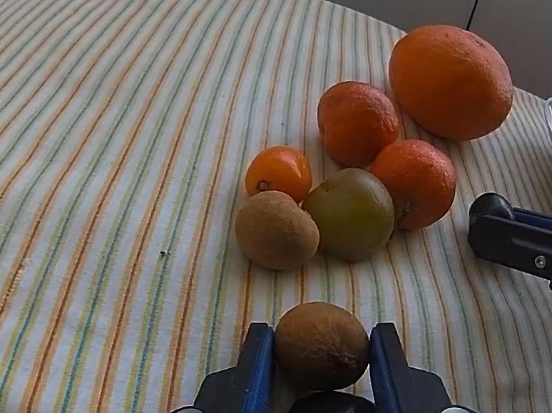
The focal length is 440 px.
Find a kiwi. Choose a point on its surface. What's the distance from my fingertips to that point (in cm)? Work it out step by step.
Where the fingertips would meet: at (321, 337), depth ≈ 13.1 cm
Kiwi: at (277, 236), depth ≈ 13.3 cm
Ahead = object depth - fingertip depth = 13.3 - 13.1 = 0.2 cm
Right of the fingertips ≈ -1.3 cm
Down from the fingertips ≈ -3.1 cm
Total distance = √(ahead² + right² + down²) = √(0.2² + (-1.3)² + (-3.1)²) = 3.4 cm
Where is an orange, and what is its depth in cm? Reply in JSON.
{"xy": [451, 79], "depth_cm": 20.1}
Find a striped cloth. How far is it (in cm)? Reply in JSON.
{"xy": [3, 262], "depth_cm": 10.7}
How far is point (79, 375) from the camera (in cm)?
9.8
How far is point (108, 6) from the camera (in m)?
0.211
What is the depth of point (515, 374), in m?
0.148
